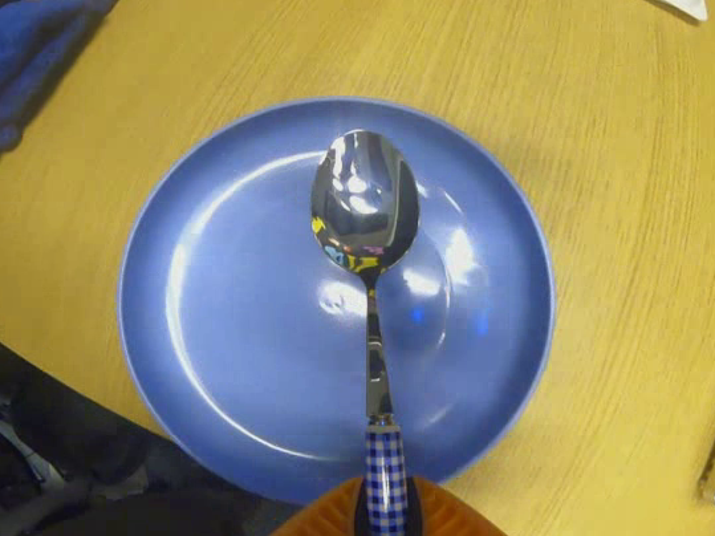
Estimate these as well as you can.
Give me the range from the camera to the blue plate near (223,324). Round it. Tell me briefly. About 0.21m from the camera.
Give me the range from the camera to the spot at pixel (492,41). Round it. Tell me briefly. About 0.23m from the camera.
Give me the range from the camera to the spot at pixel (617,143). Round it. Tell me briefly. About 0.22m from the camera.
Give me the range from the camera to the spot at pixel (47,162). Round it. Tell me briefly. About 0.26m from the camera.
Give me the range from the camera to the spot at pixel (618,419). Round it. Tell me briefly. About 0.20m from the camera.
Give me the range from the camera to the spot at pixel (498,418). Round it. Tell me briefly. About 0.18m from the camera.
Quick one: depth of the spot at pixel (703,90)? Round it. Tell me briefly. 0.21m from the camera.
